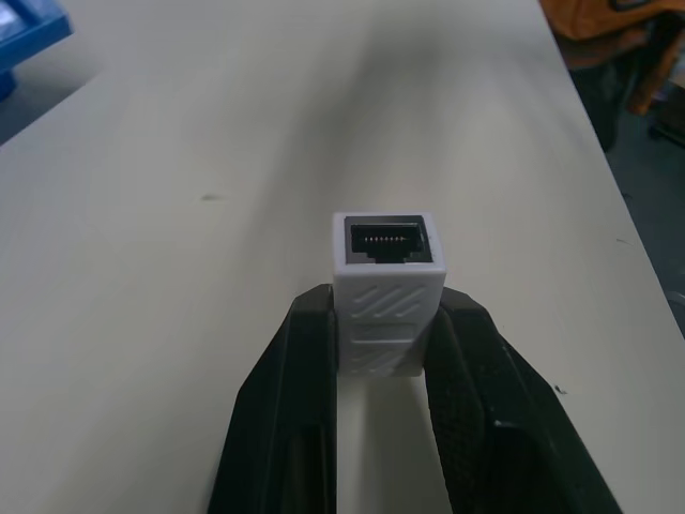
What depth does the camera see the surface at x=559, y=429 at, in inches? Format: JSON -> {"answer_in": 2.4}
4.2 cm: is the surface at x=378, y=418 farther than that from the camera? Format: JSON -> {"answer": true}
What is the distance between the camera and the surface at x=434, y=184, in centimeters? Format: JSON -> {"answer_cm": 17.1}
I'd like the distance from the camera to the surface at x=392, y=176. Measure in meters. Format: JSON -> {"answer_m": 0.173}
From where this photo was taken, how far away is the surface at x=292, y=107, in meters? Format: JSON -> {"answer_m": 0.207}
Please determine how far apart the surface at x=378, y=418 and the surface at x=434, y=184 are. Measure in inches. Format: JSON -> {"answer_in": 4.0}
